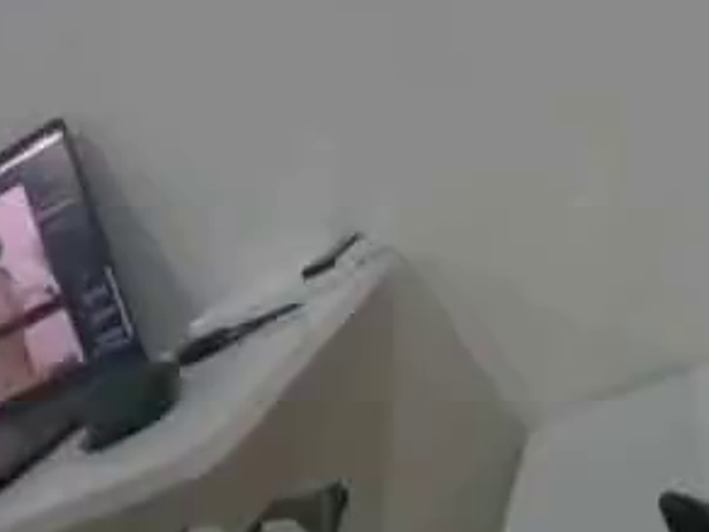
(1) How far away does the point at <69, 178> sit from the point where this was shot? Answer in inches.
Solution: 31.1 inches
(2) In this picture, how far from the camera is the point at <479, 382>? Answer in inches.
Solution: 28.7 inches
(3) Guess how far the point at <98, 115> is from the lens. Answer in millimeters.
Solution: 787 millimeters
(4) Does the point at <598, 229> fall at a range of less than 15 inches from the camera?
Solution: No
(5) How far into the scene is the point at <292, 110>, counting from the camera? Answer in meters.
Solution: 0.720 meters
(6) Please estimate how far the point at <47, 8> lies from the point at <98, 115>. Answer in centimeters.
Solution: 9.9 centimeters
